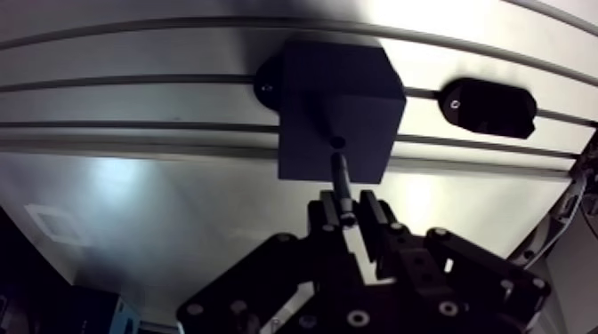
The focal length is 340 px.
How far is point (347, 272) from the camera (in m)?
0.102
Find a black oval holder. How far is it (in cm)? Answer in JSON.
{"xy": [489, 107], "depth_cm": 23.8}
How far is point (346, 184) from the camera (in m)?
0.185
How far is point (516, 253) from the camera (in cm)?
42.3
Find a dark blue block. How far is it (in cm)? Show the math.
Location: (338, 107)
Edge pixels: (280, 109), (401, 115)
Apparent span = √((401 − 280)² + (115 − 109)²) = 121 px
Real span ≈ 7.3 cm
Distance = focal length × real span / apparent span = 340 × 7.3 / 121 = 20.5 cm
